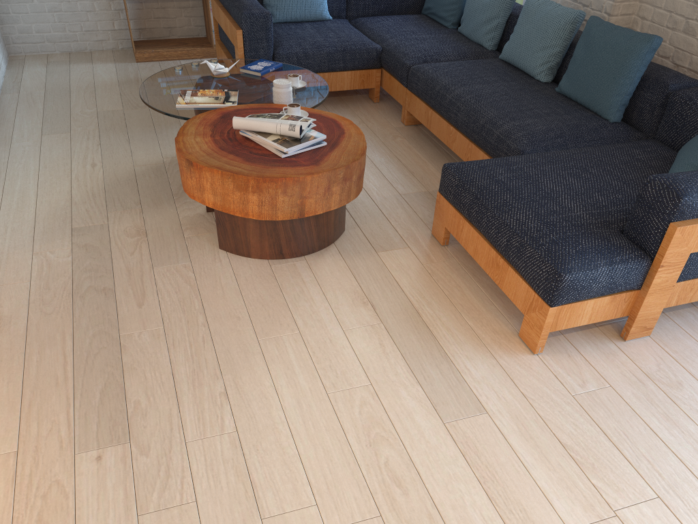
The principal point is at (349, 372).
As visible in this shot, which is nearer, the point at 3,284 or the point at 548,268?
the point at 548,268

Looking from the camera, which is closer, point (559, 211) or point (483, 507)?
point (483, 507)

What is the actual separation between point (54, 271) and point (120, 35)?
3.56 m

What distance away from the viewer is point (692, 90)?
9.66 feet

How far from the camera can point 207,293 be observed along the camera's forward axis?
265 cm

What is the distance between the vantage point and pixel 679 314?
265cm

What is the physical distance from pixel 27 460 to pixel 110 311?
0.80 m

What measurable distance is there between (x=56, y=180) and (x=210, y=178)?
1347 millimetres

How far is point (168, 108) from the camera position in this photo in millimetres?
3137

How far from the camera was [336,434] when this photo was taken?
6.77ft

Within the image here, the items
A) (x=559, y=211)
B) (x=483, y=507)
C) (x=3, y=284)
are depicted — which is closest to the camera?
(x=483, y=507)

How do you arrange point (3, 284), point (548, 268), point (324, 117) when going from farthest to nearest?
point (324, 117) > point (3, 284) > point (548, 268)

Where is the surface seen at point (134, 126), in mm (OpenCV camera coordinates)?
(-1443, -1656, 3999)

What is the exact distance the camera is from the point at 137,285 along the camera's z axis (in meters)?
2.67

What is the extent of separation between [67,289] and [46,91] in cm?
270

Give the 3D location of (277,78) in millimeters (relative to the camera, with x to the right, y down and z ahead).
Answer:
(-426, -1757, 3554)

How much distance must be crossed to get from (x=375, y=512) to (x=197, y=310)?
1.24m

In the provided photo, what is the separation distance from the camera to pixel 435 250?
9.76 feet

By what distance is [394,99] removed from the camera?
455 centimetres

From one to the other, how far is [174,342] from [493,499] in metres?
1.37

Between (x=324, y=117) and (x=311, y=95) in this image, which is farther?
(x=311, y=95)

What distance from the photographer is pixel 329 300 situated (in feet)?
8.65

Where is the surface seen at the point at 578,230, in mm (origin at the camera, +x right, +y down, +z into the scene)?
(896, -557, 2322)
